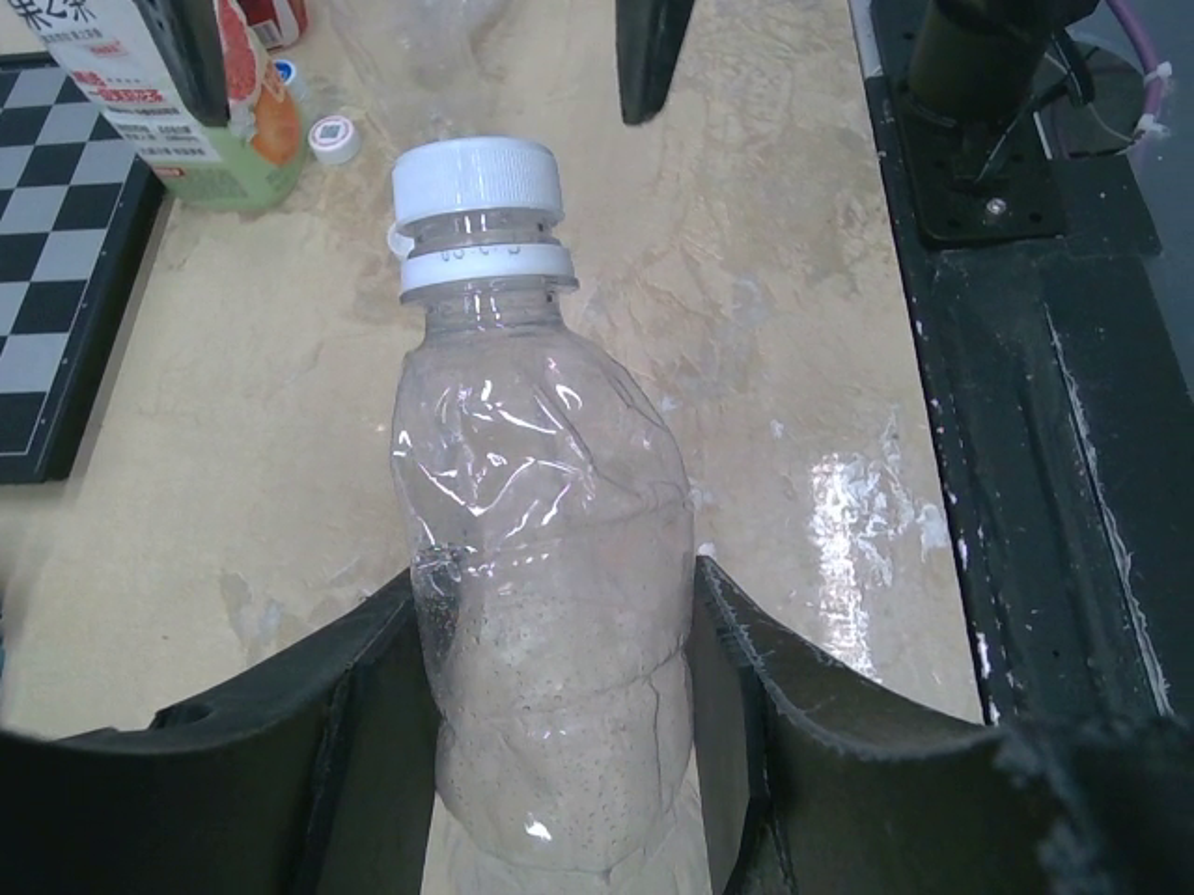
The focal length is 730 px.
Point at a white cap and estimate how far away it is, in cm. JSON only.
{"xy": [478, 172], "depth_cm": 11.7}
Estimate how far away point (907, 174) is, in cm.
39.6
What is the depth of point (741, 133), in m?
0.425
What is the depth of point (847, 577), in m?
0.315
